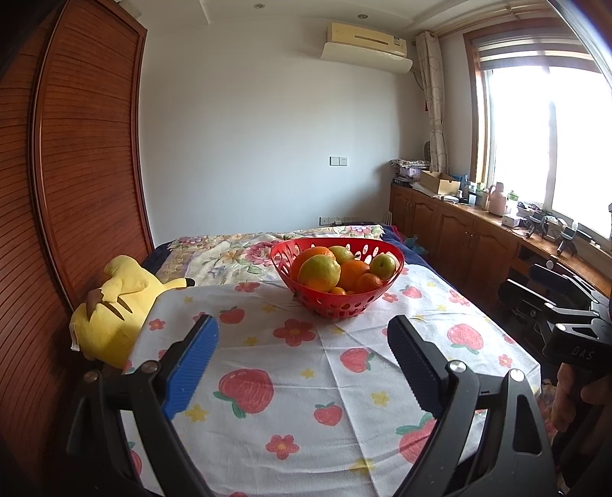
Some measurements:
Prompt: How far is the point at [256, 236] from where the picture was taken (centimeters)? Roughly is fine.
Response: I'd estimate 146 centimeters.

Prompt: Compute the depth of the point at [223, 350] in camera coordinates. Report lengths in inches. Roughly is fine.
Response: The depth is 13 inches.

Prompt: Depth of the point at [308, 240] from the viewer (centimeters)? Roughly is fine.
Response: 51 centimeters, roughly.

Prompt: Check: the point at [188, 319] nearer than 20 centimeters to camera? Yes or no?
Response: No

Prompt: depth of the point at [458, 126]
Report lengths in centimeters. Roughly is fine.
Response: It's about 154 centimeters away.

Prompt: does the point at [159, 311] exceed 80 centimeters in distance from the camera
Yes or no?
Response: No

